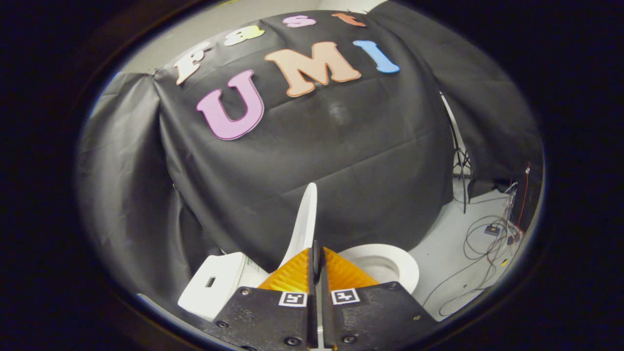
i need the depth for the bowl
Measure in cm. Number only. Not visible? Then just say unknown.
Answer: 34.4
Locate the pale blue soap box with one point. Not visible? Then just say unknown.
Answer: unknown
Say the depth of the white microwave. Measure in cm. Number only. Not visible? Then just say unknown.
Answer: unknown
